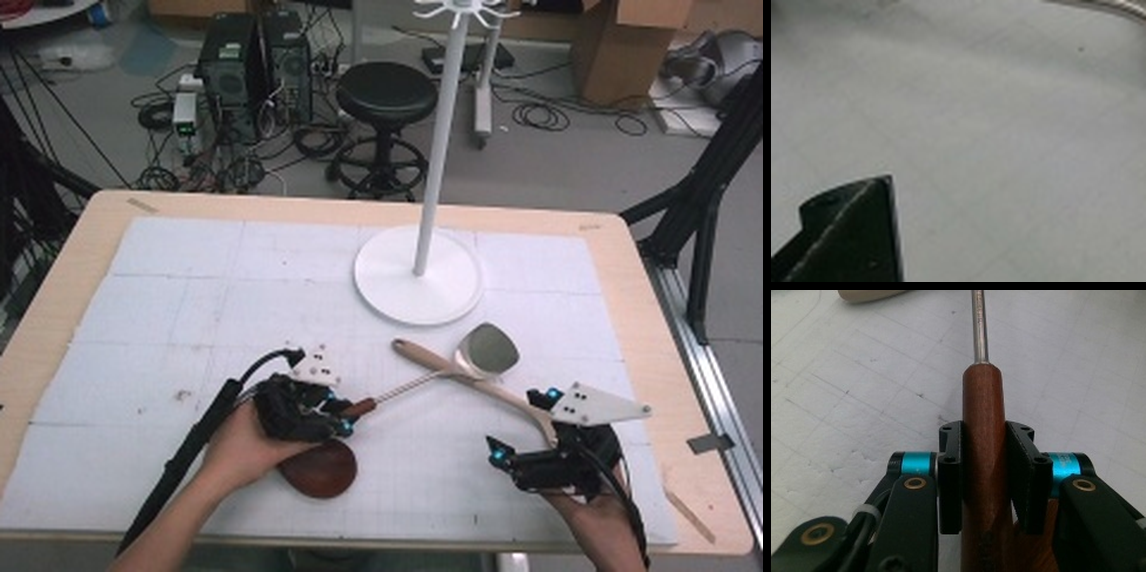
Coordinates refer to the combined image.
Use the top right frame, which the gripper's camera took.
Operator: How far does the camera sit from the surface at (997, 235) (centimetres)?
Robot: 17.5 centimetres.
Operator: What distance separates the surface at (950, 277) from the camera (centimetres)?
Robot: 16.9 centimetres.
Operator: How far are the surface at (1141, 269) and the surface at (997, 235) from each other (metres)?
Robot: 0.042 metres.
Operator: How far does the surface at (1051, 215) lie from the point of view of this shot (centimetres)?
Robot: 17.7 centimetres.
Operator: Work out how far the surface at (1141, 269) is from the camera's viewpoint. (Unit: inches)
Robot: 6.3 inches.
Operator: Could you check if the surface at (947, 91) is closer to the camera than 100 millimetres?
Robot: No.
